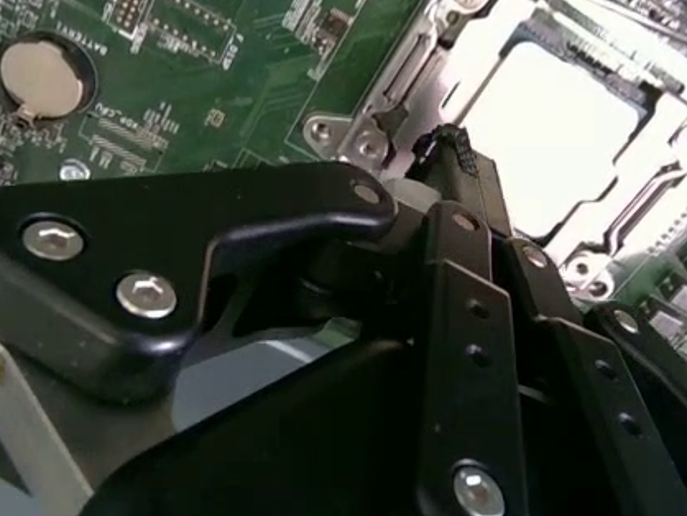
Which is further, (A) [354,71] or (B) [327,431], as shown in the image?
(A) [354,71]

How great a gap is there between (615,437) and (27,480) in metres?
0.069

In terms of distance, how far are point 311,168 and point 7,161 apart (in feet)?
0.378

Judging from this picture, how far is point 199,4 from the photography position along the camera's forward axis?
161 millimetres

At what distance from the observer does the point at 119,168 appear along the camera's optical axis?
0.187 meters

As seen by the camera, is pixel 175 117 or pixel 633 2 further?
pixel 175 117

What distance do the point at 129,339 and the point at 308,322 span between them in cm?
4.6

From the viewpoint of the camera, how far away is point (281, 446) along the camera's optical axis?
71mm

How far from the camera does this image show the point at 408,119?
6.44 inches

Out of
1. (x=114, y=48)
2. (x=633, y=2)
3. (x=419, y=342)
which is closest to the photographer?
(x=419, y=342)

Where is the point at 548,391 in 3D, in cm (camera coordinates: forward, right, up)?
(9.5, 3.0, -2.0)

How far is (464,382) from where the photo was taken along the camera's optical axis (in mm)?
79

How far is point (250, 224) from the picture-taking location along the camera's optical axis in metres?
0.096

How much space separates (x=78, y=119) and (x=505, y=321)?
0.446ft

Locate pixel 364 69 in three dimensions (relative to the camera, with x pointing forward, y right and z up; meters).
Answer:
(0.165, 0.005, 0.048)

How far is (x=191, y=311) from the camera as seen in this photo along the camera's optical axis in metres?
0.078

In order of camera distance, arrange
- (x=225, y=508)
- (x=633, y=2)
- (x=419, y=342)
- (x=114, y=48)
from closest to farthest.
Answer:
1. (x=225, y=508)
2. (x=419, y=342)
3. (x=633, y=2)
4. (x=114, y=48)

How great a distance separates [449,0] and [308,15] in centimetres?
3.5

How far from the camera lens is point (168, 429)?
0.077 meters

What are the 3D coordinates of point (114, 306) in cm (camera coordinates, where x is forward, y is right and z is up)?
(7.4, -2.5, -0.5)

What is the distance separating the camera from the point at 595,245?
18.1 cm

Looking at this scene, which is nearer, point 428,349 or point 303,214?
point 428,349

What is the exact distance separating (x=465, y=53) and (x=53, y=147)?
0.378 feet
